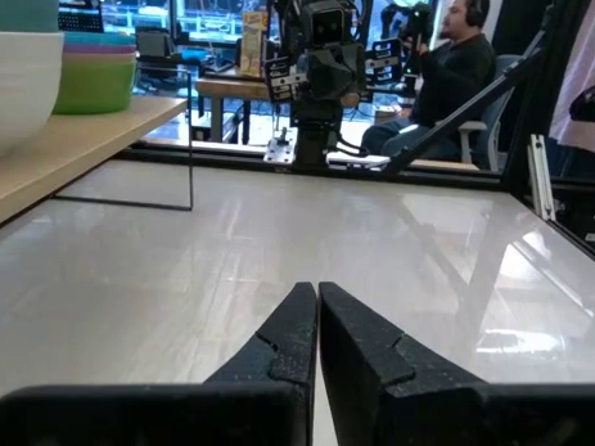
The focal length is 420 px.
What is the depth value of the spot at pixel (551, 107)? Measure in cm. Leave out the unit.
70.6
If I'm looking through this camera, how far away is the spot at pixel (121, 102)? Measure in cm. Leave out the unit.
40.7
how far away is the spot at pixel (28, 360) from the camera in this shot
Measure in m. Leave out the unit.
0.309
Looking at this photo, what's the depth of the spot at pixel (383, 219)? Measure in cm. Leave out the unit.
61.7
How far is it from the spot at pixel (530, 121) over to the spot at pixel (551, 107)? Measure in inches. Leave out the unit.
1.5
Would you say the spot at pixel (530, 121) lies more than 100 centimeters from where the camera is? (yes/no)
no
